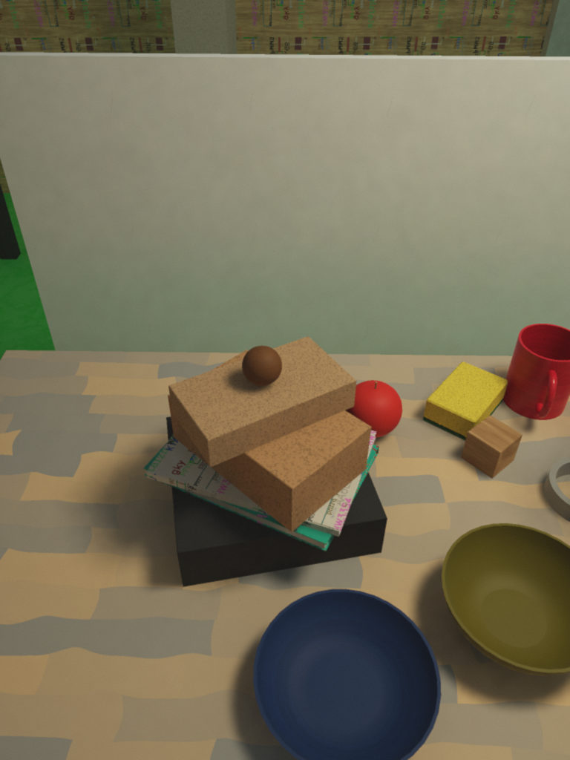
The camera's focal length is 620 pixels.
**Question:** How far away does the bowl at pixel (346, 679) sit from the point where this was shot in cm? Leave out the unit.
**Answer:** 57.6

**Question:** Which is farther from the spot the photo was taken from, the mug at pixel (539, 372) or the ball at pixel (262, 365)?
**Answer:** mug

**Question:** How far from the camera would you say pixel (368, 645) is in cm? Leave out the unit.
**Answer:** 59.9

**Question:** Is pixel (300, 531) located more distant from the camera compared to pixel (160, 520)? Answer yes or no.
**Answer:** No

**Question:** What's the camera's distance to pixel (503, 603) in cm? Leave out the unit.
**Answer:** 63.7

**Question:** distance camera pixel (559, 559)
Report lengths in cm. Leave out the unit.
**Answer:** 64.0

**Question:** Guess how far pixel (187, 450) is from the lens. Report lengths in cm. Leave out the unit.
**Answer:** 69.1

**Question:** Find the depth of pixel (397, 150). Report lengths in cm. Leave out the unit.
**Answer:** 95.4

